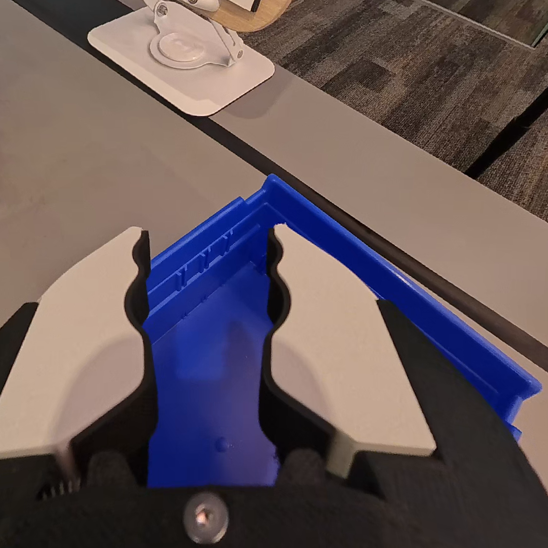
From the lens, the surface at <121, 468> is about 6 centimetres away.
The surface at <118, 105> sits 42 centimetres from the camera.
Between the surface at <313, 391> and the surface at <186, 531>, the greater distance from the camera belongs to the surface at <313, 391>.
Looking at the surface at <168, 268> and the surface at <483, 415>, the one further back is the surface at <168, 268>.
